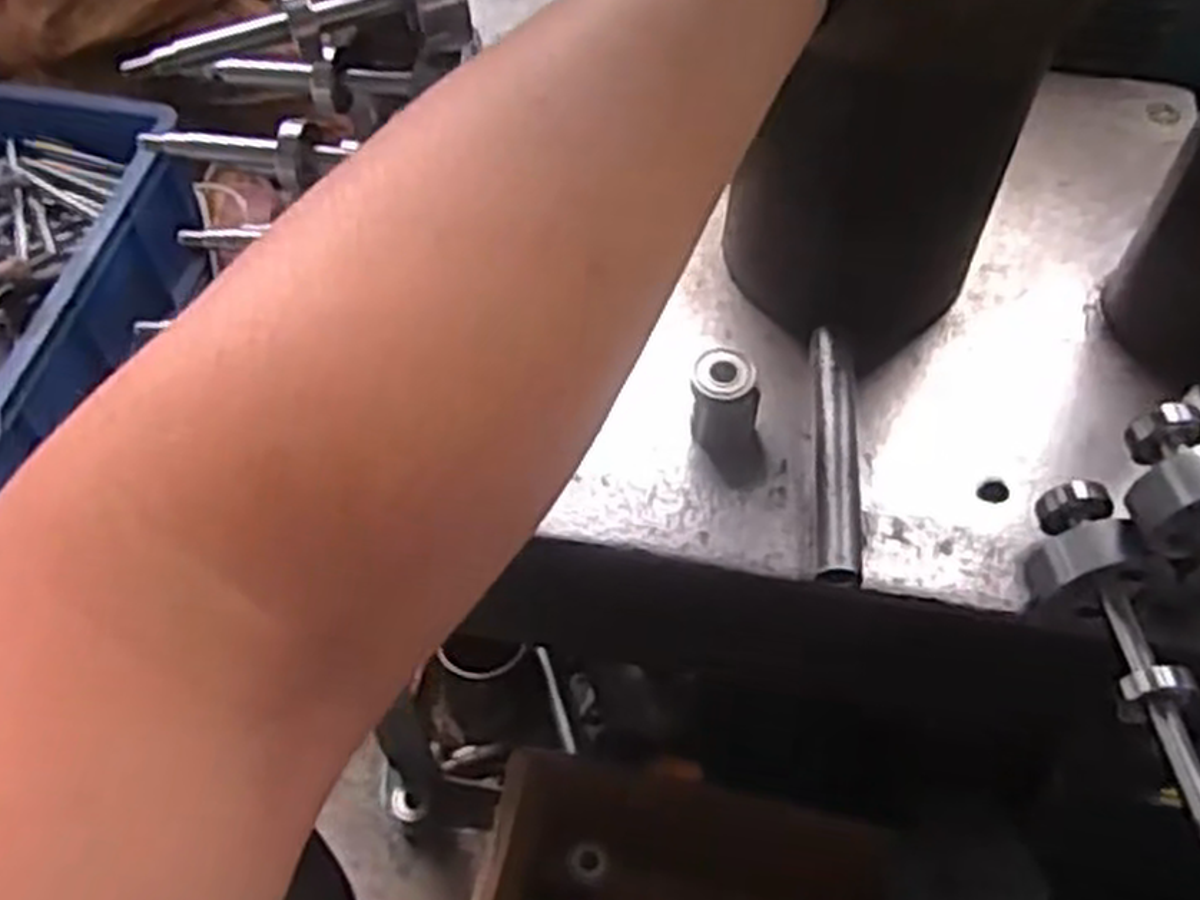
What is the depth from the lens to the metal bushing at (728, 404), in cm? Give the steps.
Edge pixels: (714, 348), (716, 459)
Real span across the view: about 5.3 cm
Span in the image = sqrt((716 - 714)^2 + (459 - 348)^2) = 111 px
Focal length: about 1140 px
Distance from the camera = focal length * real span / span in the image = 1140 * 5.3 / 111 = 54.4 cm
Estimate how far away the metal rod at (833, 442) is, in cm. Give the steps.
Edge pixels: (830, 334), (833, 584)
Real span across the view: about 11.8 cm
Span in the image = sqrt((833 - 830)^2 + (584 - 334)^2) = 250 px
Distance from the camera = focal length * real span / span in the image = 1140 * 11.8 / 250 = 53.8 cm
